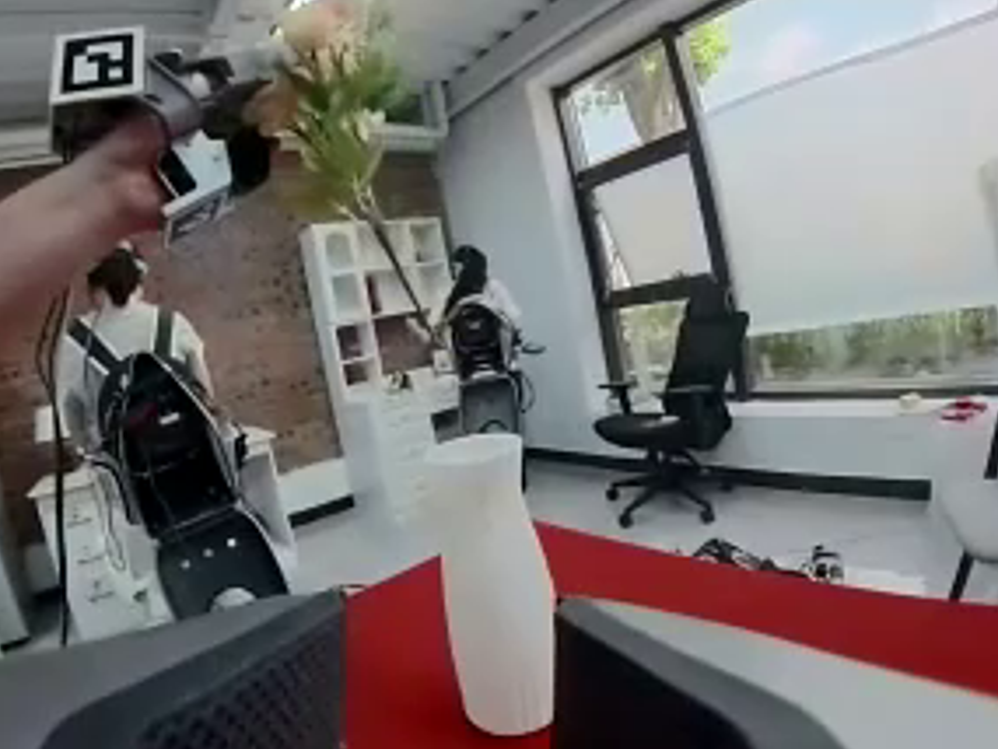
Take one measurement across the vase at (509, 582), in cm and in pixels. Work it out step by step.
True size ≈ 8.6 cm
Opposite edges: (442, 596), (552, 574)
Size in pixels = √((552 − 442)² + (596 − 574)²) = 112 px
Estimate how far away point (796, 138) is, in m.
2.354
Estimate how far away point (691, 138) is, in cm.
276.8
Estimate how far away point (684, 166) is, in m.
2.902
